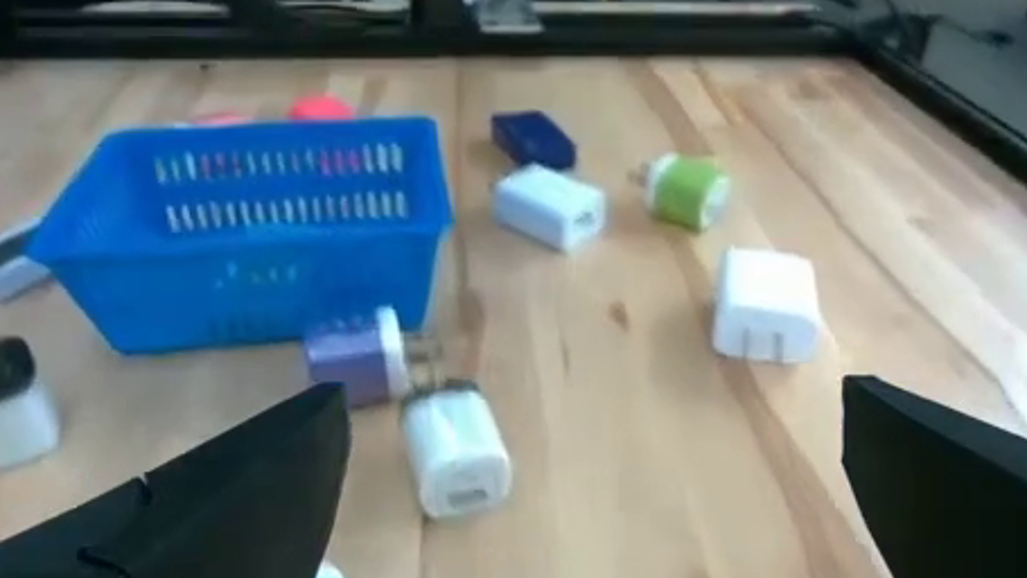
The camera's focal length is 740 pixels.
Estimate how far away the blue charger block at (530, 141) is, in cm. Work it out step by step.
Real size: about 5.0 cm
Edge pixels: (495, 141), (572, 141)
Apparent size = 572 - 495 = 77 px
Distance = focal length * real size / apparent size = 740 * 5.0 / 77 = 48.1 cm
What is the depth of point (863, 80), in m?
0.602
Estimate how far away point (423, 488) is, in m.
0.230
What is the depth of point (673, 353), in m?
0.313
